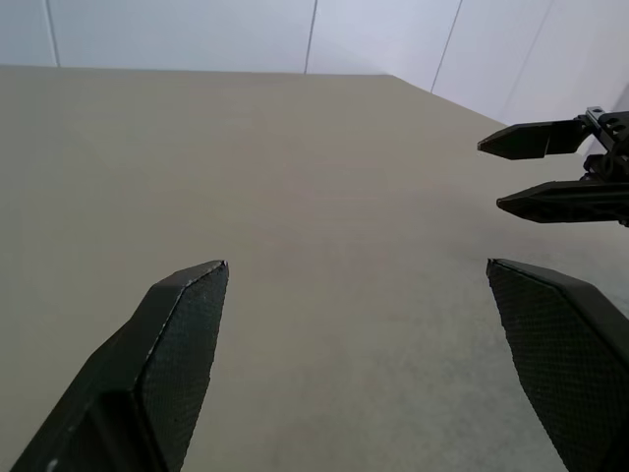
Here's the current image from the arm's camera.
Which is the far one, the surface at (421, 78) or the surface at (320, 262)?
The surface at (421, 78)
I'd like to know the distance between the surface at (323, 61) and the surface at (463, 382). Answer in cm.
65.5 cm
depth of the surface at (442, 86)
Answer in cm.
86.8 cm
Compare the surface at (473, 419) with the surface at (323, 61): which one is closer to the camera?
The surface at (473, 419)
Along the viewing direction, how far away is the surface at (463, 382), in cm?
20.4 cm
